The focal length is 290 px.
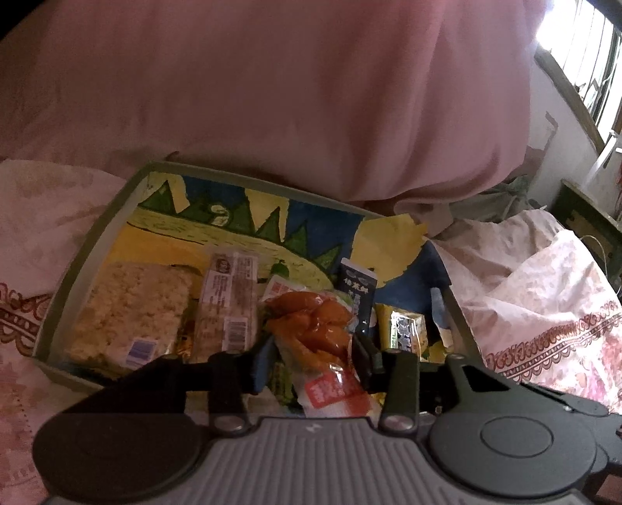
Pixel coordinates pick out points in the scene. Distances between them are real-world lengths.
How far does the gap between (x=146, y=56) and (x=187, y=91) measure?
0.322 ft

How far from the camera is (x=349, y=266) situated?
0.316m

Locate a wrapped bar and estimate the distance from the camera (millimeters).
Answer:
(229,303), 180 millimeters

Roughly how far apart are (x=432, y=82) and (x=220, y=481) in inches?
18.00

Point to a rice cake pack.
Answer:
[128,311]

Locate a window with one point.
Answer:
(583, 58)

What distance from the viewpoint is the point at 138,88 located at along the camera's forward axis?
0.318m

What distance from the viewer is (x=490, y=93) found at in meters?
0.331

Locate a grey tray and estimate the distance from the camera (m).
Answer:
(97, 225), 0.194 m

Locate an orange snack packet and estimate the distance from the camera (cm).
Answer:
[315,330], 14.9 cm

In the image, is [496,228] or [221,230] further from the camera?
[496,228]

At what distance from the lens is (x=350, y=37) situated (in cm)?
30.6

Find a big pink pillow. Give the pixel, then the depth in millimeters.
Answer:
(272, 97), 367 millimeters

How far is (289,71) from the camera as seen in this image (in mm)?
350

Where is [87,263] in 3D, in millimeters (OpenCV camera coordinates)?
(-177, -5, 173)

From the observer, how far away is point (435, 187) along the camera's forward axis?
0.447 meters

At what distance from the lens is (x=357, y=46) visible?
12.19 inches

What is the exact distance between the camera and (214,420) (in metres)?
0.060

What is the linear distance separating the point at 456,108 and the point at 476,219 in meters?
0.284

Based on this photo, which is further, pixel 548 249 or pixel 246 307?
pixel 548 249

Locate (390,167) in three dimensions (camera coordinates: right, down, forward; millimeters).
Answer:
(113, -153, 406)

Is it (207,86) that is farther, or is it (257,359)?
(207,86)

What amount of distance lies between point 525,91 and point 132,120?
66.2cm
